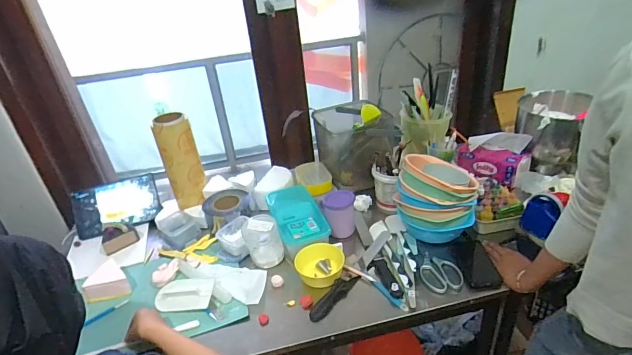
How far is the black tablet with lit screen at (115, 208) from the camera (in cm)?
117.1
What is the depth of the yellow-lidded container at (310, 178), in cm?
120.8
